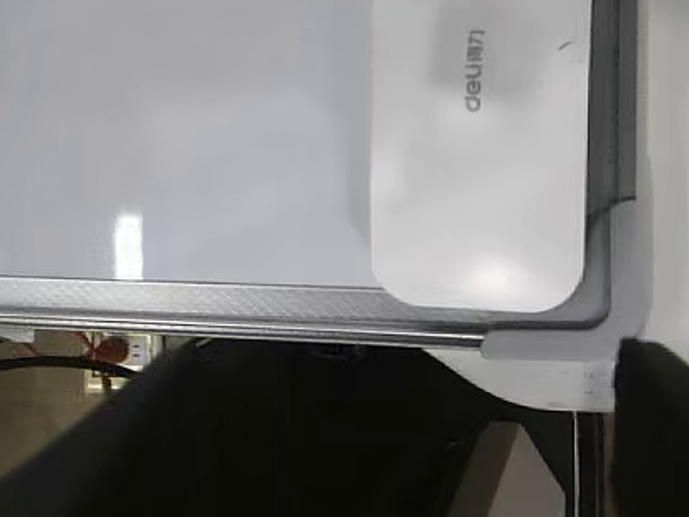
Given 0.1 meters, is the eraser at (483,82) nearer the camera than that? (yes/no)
No

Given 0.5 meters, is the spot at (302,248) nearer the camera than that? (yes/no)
Yes

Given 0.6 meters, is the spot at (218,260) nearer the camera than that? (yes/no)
Yes

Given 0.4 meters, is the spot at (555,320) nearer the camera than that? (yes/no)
Yes

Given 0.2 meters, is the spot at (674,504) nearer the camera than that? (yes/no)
Yes

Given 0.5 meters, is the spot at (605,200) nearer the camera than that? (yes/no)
Yes

